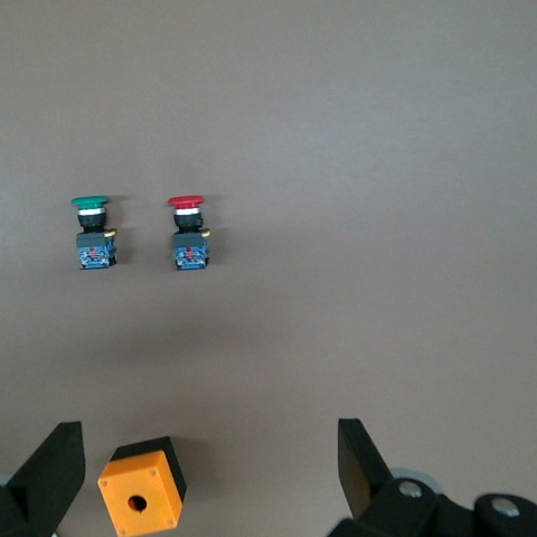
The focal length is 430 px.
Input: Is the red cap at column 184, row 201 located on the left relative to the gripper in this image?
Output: yes
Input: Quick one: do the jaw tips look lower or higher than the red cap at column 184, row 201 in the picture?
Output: lower
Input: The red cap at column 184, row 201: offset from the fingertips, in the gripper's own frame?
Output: left by 4.4 cm / up by 9.7 cm / forward by 30.1 cm
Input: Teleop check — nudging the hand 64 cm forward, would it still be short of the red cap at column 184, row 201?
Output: no
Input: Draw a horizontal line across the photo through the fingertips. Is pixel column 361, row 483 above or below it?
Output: below
